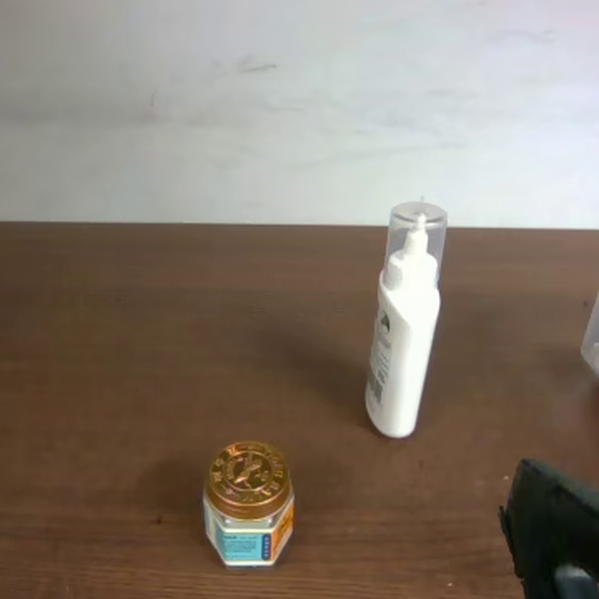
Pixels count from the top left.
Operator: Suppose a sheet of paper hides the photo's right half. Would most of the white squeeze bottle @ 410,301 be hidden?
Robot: Yes.
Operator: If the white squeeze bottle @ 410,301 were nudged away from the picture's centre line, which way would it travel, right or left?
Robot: Right.
